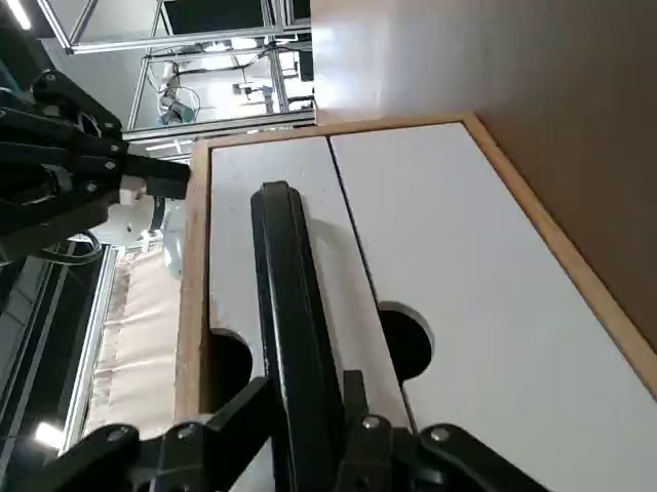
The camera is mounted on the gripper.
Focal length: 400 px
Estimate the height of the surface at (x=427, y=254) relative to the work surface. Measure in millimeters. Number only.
79

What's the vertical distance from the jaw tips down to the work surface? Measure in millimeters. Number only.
151

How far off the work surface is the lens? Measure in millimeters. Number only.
151

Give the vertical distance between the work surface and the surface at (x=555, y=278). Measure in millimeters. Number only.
21

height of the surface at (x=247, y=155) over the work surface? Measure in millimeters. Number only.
169

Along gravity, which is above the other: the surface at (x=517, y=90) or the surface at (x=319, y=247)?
surface at (x=319, y=247)

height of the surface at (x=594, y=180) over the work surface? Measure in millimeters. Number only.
0

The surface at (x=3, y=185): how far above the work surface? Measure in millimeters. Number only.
296

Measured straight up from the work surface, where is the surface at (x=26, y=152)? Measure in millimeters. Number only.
283

